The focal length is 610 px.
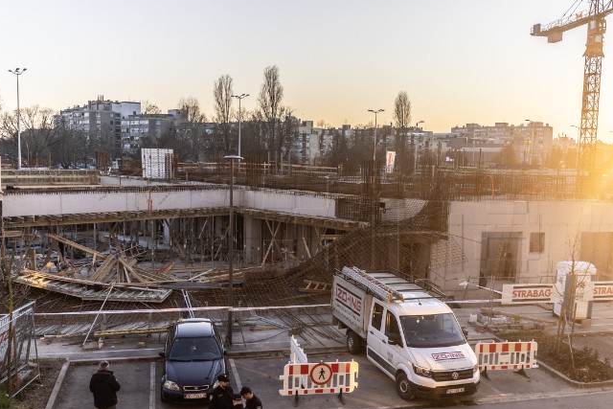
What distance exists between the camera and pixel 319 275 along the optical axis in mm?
23434

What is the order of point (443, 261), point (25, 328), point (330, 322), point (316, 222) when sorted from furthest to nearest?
point (316, 222) → point (443, 261) → point (330, 322) → point (25, 328)

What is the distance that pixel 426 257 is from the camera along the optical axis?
80.8ft

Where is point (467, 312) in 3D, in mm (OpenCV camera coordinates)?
(5428, 3640, 20379)

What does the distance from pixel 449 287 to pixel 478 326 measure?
563 centimetres

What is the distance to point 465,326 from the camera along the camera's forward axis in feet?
61.0

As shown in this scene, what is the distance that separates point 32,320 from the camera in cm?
1352

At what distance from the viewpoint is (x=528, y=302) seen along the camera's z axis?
19.8 m

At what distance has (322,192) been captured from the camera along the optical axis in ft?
114

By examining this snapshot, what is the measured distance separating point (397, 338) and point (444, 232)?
11720 millimetres

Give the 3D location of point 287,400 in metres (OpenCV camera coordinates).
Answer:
(-0.39, 4.10, 12.69)

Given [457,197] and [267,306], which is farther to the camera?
[457,197]

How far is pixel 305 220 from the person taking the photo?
96.1 feet

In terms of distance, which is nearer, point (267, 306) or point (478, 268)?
point (267, 306)

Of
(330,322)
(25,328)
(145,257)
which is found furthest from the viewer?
(145,257)

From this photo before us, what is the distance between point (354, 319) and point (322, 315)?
4610mm

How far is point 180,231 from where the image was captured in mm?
35801

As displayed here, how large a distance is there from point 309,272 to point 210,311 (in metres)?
5.09

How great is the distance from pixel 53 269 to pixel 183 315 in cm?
1138

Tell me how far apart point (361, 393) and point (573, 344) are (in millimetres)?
7634

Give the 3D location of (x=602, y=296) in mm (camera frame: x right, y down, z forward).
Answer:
(9811, 3042, 19953)

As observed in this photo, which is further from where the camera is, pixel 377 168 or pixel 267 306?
pixel 377 168

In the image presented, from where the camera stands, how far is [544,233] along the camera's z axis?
25899 millimetres
